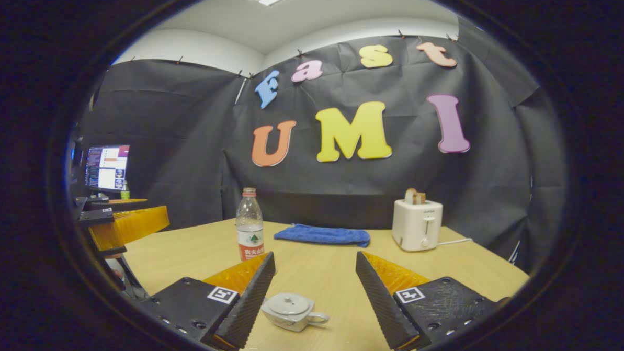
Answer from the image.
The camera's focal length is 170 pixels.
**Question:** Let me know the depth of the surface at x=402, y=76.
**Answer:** approximately 620 mm

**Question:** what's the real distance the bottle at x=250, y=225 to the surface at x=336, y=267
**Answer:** approximately 248 mm

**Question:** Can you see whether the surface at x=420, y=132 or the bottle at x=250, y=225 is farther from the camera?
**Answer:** the surface at x=420, y=132

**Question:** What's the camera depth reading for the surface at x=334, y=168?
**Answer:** approximately 757 mm

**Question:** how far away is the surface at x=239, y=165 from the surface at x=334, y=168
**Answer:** approximately 628 mm

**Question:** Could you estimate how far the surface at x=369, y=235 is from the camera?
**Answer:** approximately 569 mm

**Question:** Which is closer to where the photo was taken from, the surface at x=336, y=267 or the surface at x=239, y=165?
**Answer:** the surface at x=336, y=267

